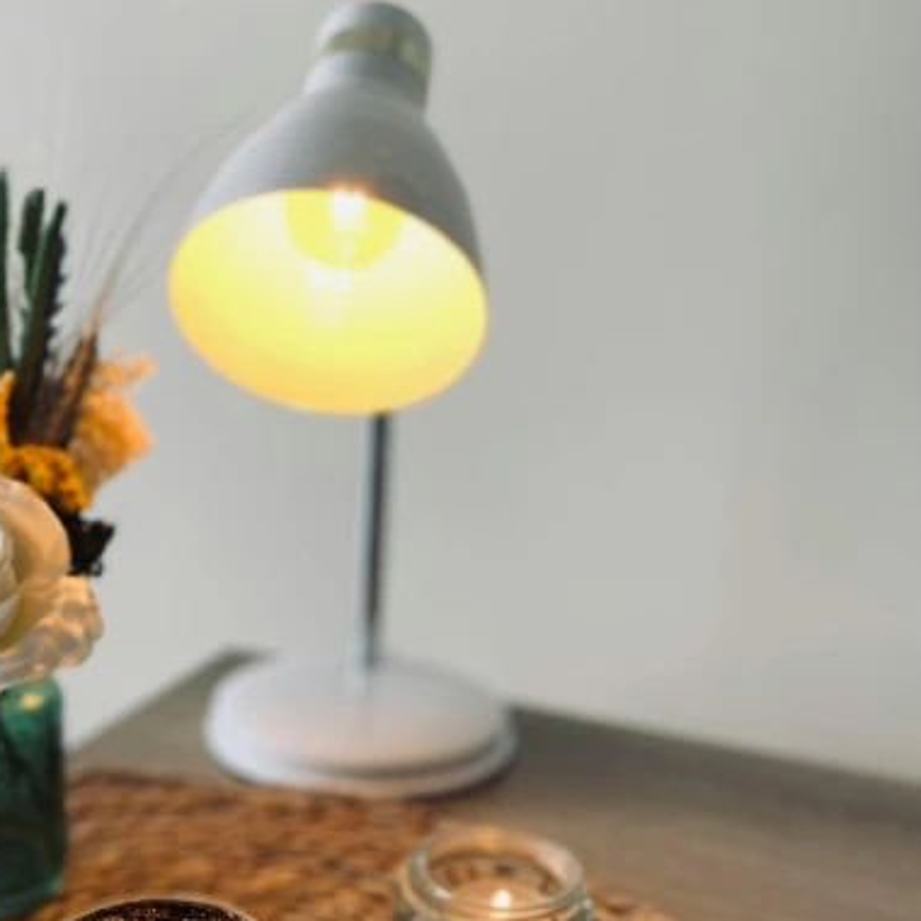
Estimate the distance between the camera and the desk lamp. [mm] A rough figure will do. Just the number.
830
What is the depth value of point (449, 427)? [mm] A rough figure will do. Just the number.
1003
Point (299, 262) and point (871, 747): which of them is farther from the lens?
point (871, 747)
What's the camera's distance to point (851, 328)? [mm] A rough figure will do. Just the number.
895
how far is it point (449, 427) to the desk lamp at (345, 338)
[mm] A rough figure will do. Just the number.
182
